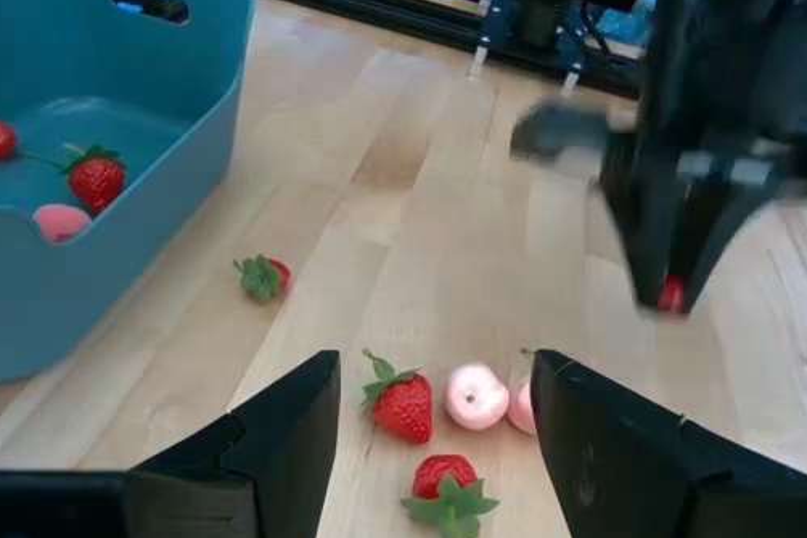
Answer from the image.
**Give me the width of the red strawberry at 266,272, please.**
~2.9 centimeters

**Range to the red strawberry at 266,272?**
~30.6 centimeters

